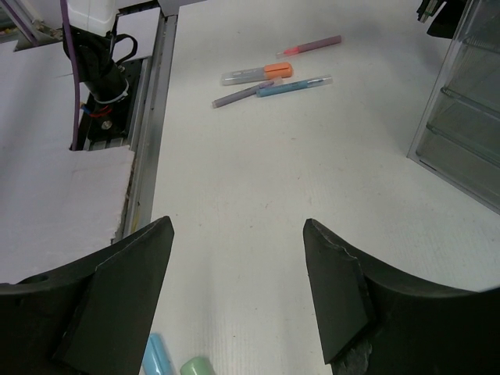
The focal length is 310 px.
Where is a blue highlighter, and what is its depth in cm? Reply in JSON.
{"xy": [325, 80], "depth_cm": 47.7}
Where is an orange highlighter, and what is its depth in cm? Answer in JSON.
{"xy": [282, 69], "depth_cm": 49.6}
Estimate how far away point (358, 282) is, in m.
0.08
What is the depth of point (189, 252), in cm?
37.0
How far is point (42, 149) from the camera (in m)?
0.52
